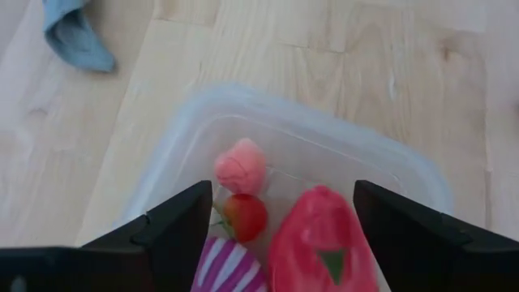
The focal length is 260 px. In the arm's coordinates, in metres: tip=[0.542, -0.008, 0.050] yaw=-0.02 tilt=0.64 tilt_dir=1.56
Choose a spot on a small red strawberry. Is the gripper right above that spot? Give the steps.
Small red strawberry: at (246, 215)
Spot straight below the gripper: (279, 203)
Error right in the image ≈ -0.018 m
Error up in the image ≈ -0.007 m
Image right, in the arm's axes = (cos(yaw), sin(yaw)) = (cos(-0.02), sin(-0.02)) = (1.000, -0.020)
Image up, in the arm's axes = (-sin(yaw), cos(yaw)) = (0.020, 1.000)
Move = error right · image right + error up · image up = -0.018 · (1.000, -0.020) + (-0.007) · (0.020, 1.000) = (-0.018, -0.007) m
New position = tip + move = (0.542, -0.008) + (-0.018, -0.007) = (0.524, -0.015) m
Length of the move = √((-0.018)² + (-0.007)²) = 0.019 m
Lined up (within 0.02 m)? 0.019 < 0.02, so yes
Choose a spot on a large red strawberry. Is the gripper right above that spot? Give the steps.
Large red strawberry: at (319, 242)
Spot straight below the gripper: (279, 203)
Error right in the image ≈ 0.016 m
Error up in the image ≈ -0.021 m
Image right, in the arm's axes = (cos(yaw), sin(yaw)) = (cos(-0.02), sin(-0.02)) = (1.000, -0.020)
Image up, in the arm's axes = (-sin(yaw), cos(yaw)) = (0.020, 1.000)
Move = error right · image right + error up · image up = 0.016 · (1.000, -0.020) + (-0.021) · (0.020, 1.000) = (0.016, -0.021) m
New position = tip + move = (0.542, -0.008) + (0.016, -0.021) = (0.558, -0.029) m
Length of the move = √(0.016² + (-0.021)²) = 0.026 m
Lined up (within 0.02 m)? 0.026 ≥ 0.02, so no
